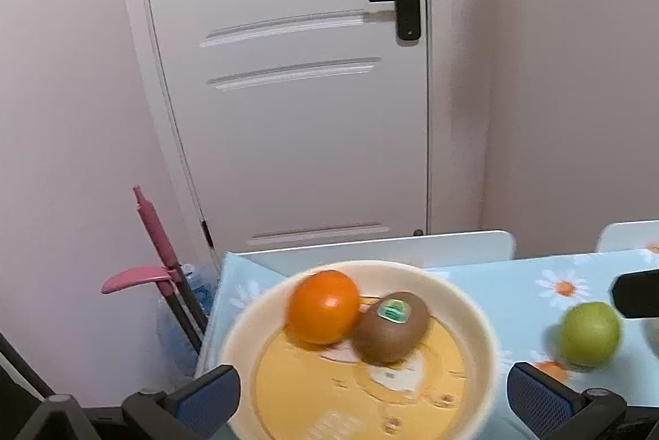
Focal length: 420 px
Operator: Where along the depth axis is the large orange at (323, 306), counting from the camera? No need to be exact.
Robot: approx. 31 cm
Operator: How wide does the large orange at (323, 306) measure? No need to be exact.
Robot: approx. 5 cm
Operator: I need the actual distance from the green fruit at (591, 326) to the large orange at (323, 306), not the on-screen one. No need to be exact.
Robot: approx. 20 cm
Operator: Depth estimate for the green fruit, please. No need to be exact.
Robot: approx. 28 cm
